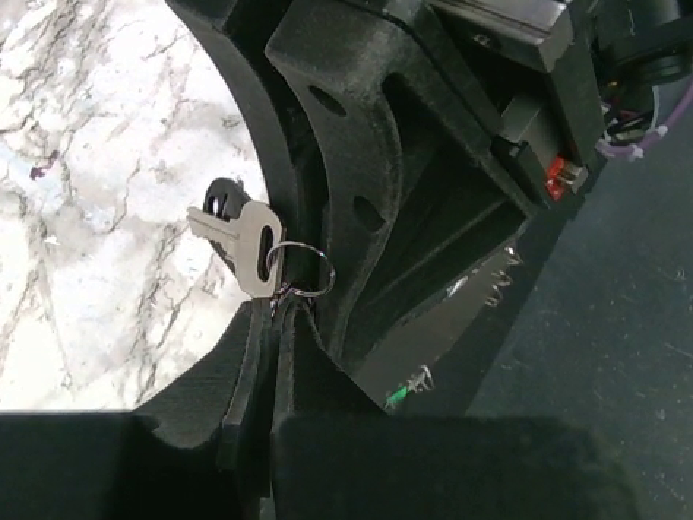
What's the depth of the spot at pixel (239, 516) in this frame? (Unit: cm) 6.2 cm
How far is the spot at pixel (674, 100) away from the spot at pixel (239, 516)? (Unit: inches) 23.3 in
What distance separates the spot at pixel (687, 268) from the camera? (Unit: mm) 540 mm
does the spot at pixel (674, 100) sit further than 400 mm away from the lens Yep
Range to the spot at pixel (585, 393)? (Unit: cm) 50.5 cm
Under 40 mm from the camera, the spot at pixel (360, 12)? Nope
